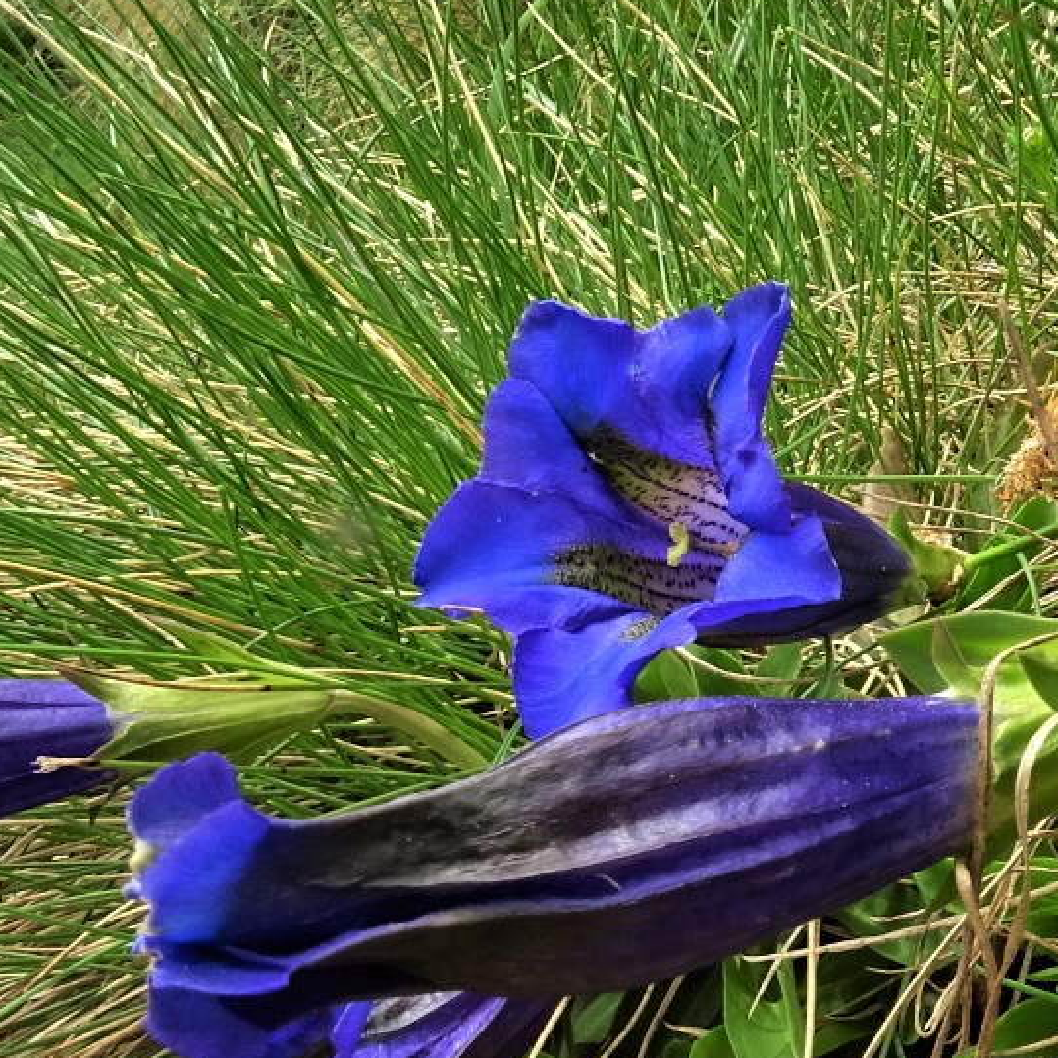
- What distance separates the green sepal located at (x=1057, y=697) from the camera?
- Approx. 5.9 inches
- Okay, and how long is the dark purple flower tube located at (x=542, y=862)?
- Approx. 2.0 inches
